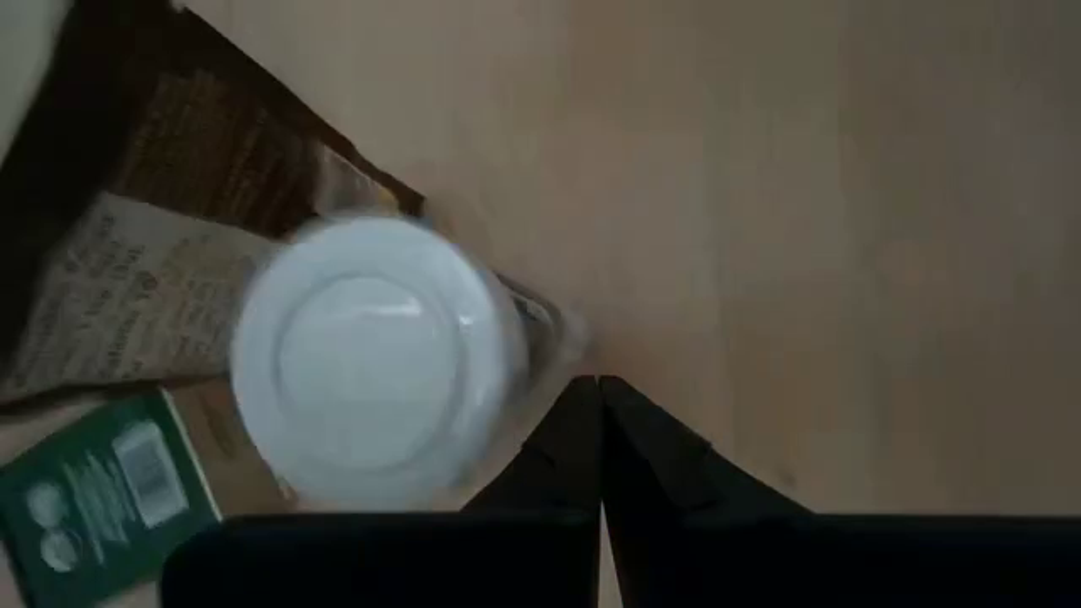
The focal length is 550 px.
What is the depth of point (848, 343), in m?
0.170
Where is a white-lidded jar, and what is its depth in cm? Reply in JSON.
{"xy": [374, 358], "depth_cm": 8.4}
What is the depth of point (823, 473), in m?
0.169
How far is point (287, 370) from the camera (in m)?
0.087
